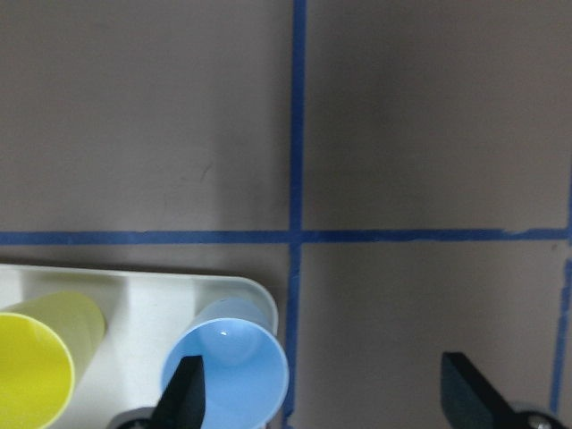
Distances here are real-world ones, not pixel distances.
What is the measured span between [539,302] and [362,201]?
0.594 feet

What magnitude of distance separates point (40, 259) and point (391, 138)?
0.928 feet

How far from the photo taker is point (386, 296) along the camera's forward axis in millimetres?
340

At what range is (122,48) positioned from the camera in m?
0.298

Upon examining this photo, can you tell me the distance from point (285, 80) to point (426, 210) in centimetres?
15.2

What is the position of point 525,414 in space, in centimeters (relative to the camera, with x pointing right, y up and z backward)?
(6.1, -5.1, -10.7)

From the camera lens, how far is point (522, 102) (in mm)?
335

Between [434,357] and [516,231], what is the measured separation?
12.6 cm

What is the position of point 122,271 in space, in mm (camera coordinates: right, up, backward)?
(-125, -42, -313)

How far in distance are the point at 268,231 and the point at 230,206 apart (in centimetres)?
3.6

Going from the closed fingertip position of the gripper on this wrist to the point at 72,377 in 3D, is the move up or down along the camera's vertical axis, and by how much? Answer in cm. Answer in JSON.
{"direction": "down", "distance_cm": 3.4}

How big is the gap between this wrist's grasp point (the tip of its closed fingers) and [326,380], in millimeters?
200

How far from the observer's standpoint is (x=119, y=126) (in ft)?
0.998

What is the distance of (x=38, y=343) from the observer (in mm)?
307

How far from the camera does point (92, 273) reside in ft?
0.998

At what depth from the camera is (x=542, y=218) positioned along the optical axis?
1.142 feet

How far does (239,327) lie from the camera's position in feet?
1.057

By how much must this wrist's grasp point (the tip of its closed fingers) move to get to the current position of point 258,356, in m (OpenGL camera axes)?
(-0.035, -0.049, -0.154)

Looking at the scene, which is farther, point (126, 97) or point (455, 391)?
point (126, 97)

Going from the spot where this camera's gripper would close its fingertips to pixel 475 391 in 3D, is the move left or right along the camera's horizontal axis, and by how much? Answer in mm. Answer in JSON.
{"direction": "right", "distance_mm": 41}

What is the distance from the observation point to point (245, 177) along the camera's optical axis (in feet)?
1.044

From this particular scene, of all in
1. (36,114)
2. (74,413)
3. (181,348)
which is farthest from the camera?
(74,413)

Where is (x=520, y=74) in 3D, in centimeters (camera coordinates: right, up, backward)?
(18.7, 11.4, -33.2)

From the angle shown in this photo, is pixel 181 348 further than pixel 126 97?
No

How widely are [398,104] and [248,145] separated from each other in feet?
0.397

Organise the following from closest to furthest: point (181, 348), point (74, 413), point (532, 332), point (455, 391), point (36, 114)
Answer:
point (455, 391), point (181, 348), point (36, 114), point (74, 413), point (532, 332)

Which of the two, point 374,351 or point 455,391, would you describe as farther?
point 374,351
